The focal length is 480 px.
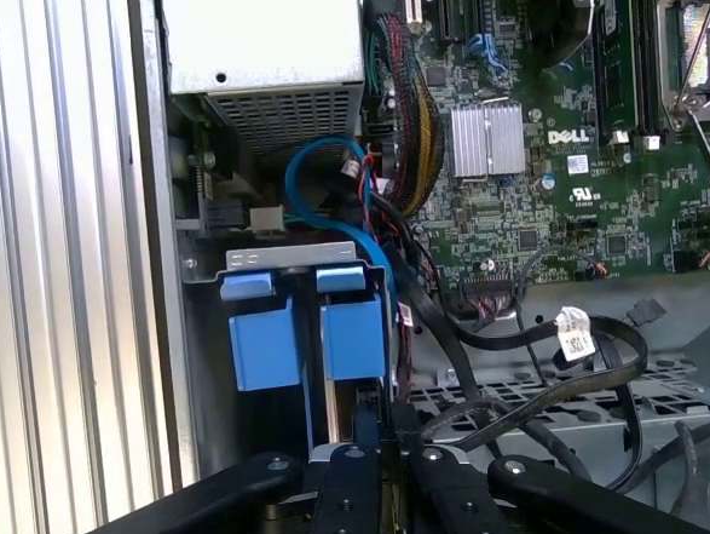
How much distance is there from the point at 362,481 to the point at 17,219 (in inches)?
12.51

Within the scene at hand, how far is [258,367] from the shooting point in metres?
0.162

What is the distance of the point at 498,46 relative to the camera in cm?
29.9

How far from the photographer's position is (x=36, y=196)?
1.018ft

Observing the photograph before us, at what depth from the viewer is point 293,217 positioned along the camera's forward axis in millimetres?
222

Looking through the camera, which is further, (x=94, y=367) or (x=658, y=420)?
(x=94, y=367)

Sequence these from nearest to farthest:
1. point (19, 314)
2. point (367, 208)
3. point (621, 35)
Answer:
point (367, 208), point (621, 35), point (19, 314)

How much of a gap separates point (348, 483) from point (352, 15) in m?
0.136

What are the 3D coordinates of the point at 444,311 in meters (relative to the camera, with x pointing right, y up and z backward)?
(0.057, -0.028, -0.304)

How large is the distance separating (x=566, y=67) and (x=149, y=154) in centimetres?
26.5

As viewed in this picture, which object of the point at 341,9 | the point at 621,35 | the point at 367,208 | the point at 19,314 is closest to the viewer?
the point at 341,9

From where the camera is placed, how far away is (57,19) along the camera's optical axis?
1.019 ft

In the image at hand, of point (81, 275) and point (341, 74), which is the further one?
point (81, 275)

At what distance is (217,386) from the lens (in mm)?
193

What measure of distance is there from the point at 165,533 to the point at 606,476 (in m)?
0.218

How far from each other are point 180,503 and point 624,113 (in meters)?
0.302

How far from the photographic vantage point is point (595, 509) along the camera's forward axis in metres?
0.088

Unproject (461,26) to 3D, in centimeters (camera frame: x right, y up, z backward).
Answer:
(6.6, 14.8, -29.7)

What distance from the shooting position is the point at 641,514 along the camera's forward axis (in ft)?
0.283

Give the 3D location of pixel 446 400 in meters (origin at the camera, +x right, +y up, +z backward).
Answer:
(0.055, -0.079, -0.285)

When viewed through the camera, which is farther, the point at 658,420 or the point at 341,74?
the point at 658,420

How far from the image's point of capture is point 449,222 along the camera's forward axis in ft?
0.985

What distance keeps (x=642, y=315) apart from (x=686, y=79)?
0.487ft
